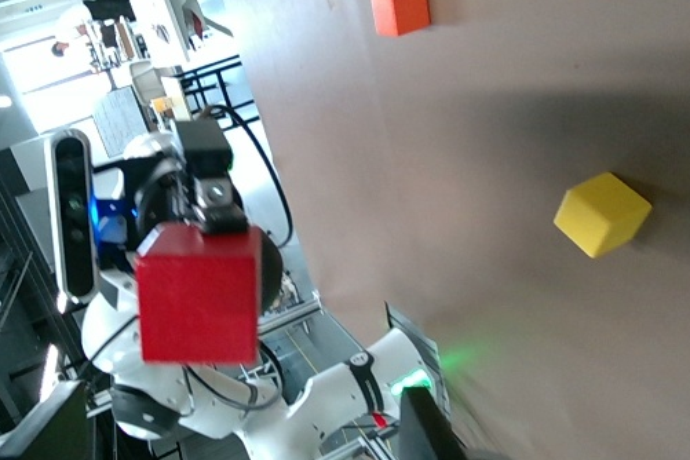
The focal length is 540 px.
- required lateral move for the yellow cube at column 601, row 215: right
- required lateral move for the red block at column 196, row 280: left
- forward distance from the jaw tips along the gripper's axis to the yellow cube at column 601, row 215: 29.1 cm
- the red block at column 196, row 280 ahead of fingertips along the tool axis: 4.0 cm
